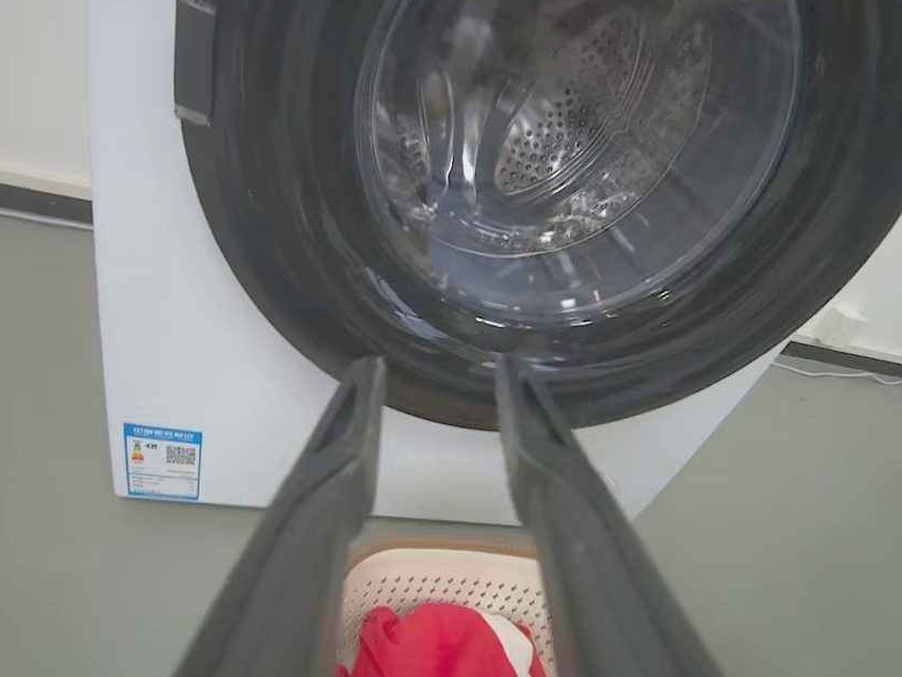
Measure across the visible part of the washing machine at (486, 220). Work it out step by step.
True size ≈ 53.9 cm
Endpoints: (95, 220), (894, 220)
Size in pixels = 894 − 95 = 799 px
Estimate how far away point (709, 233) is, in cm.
40.8
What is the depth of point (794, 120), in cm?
34.9
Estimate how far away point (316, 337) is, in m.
0.371
